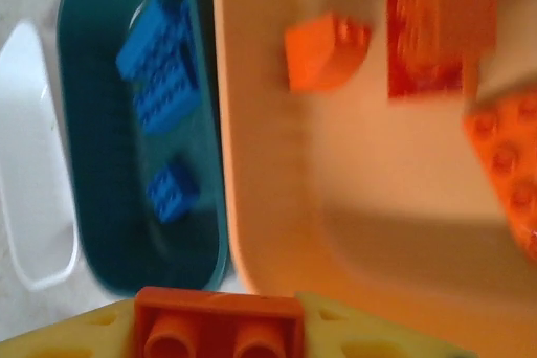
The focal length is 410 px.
If the photo is rotated 90 degrees clockwise, which ends up farther left: the orange brick at x=507, y=131 or the orange lego at x=328, y=47?
the orange brick
Suppose the orange lego at x=328, y=47 is pushed on its right side, camera view. Does it slide toward the orange brick at x=507, y=131?
no
If the orange brick at x=507, y=131 should be pushed toward the orange lego at x=328, y=47, do the fingers go on its left or right side in the camera image?
right
